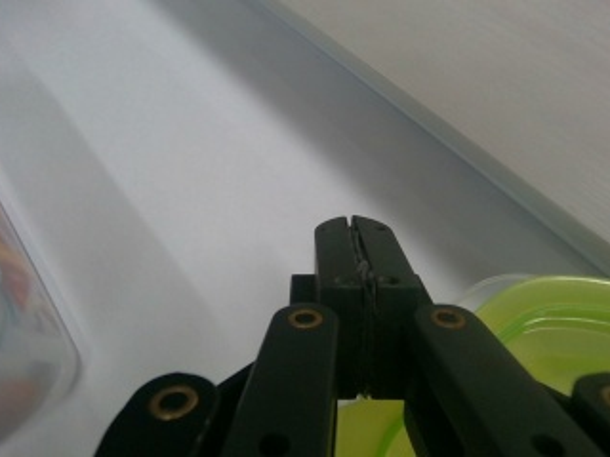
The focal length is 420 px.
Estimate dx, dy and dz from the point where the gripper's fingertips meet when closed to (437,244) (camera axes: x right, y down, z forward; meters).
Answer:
(0.040, 0.000, 0.047)

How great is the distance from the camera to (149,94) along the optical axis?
209mm

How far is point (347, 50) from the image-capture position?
185 mm

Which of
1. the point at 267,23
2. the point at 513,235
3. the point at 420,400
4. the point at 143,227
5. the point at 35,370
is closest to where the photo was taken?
the point at 420,400

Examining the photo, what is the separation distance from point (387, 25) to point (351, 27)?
1.7cm

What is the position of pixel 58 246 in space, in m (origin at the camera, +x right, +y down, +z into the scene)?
(-0.106, 0.008, 0.179)

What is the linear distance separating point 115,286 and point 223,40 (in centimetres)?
13.6

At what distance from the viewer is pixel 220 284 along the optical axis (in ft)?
0.535

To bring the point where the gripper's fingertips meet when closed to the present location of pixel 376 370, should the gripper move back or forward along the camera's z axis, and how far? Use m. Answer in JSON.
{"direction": "back", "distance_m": 0.034}

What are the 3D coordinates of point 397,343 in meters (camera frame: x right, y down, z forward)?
(0.017, 0.022, 0.078)

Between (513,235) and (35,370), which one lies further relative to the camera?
(513,235)

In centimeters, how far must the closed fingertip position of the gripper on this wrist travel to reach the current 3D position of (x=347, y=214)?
5.8

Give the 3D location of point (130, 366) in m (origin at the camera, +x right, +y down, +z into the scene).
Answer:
(-0.065, 0.051, 0.154)

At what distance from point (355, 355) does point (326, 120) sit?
0.132 metres

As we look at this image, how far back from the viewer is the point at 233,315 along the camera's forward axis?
157 mm

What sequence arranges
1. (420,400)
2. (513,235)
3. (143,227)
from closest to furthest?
(420,400), (513,235), (143,227)

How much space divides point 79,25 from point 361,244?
0.233m

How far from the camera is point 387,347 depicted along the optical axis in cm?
7.8

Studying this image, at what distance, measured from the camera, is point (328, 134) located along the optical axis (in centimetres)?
18.6

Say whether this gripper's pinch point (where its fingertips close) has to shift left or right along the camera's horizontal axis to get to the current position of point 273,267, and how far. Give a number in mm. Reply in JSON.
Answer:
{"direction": "left", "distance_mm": 24}

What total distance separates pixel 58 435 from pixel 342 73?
18.9 cm

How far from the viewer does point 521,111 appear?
0.534 feet

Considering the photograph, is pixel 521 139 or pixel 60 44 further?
pixel 60 44

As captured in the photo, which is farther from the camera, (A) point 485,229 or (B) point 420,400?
(A) point 485,229

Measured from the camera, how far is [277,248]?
16.6 centimetres

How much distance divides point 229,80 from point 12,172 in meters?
0.112

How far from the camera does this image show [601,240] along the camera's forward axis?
5.45 inches
